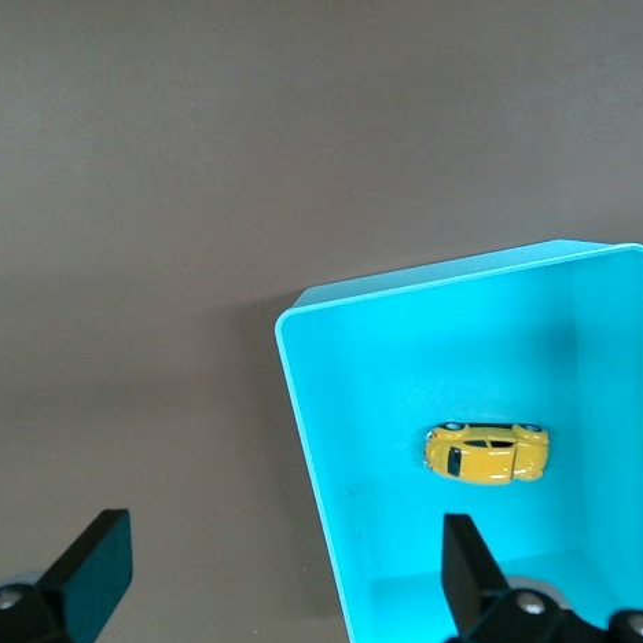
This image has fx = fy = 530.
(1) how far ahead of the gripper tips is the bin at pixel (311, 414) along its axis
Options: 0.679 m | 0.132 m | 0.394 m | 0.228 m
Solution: 0.228 m
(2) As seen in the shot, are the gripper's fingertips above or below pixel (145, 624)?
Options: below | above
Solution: above
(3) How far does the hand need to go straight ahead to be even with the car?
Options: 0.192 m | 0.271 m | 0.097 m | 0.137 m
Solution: 0.271 m
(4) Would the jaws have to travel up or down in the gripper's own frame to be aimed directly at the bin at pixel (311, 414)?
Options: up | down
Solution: down
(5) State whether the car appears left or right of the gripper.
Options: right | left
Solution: right
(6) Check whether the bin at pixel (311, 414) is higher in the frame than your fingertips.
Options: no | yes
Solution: yes
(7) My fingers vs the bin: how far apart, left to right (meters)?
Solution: right 0.002 m
